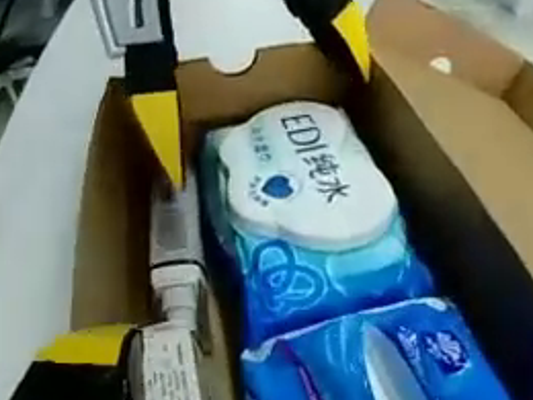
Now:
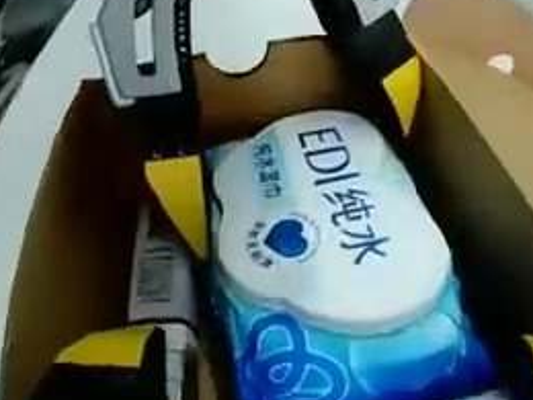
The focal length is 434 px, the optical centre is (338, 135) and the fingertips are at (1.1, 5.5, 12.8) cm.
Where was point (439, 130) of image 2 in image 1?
[387, 113]
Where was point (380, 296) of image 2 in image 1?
[347, 223]
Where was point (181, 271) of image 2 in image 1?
[193, 226]
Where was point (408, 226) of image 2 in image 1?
[365, 178]
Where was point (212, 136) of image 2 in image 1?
[215, 120]
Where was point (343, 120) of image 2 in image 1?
[314, 108]
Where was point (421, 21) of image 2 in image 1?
[374, 29]
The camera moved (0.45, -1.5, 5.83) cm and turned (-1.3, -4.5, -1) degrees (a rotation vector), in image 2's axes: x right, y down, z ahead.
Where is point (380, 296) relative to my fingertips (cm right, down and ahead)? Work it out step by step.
In image 1: (347, 223)
Lens distortion: too large to triangulate
Estimated depth ≈ 12.2 cm
Right of the camera ≈ 1.3 cm
Down from the camera ≈ 4.8 cm
Offset = (right, down, depth) - fingertips = (1.3, 4.8, 12.2) - (1.1, 5.5, 12.8) = (0.2, -0.7, -0.6) cm
Would closing now pinch that exact spot? yes
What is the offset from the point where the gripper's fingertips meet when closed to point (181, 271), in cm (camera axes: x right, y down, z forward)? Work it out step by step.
In image 1: (193, 226)
Lens distortion: too large to triangulate
Estimated depth ≈ 16.8 cm
Right of the camera ≈ -6.6 cm
Down from the camera ≈ 5.7 cm
Offset = (right, down, depth) - fingertips = (-6.6, 5.7, 16.8) - (1.1, 5.5, 12.8) = (-7.7, 0.2, 4.0) cm
Would closing now pinch that exact spot? no
